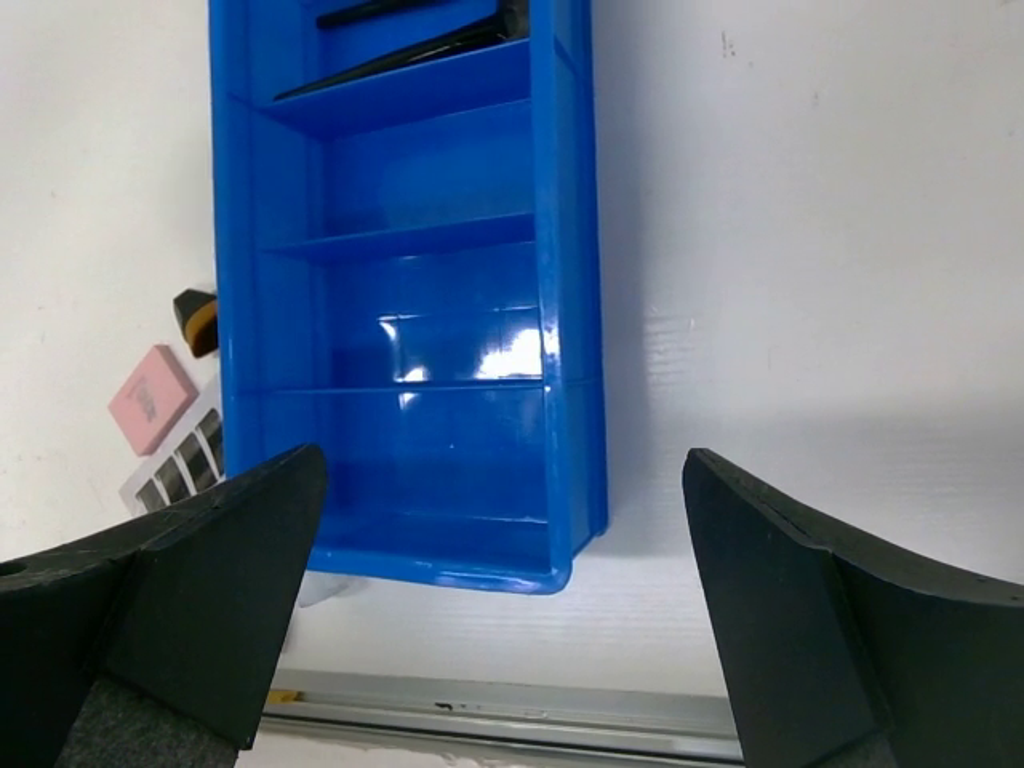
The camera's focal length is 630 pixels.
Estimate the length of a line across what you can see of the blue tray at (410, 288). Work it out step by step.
Actual size ~ 20.4 cm
Edge pixels: (220, 302), (599, 289)
Size in the image = sqrt((599 - 220)**2 + (302 - 289)**2) = 379 px
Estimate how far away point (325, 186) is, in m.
0.402
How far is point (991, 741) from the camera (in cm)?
5.3
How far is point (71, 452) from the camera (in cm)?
52.1
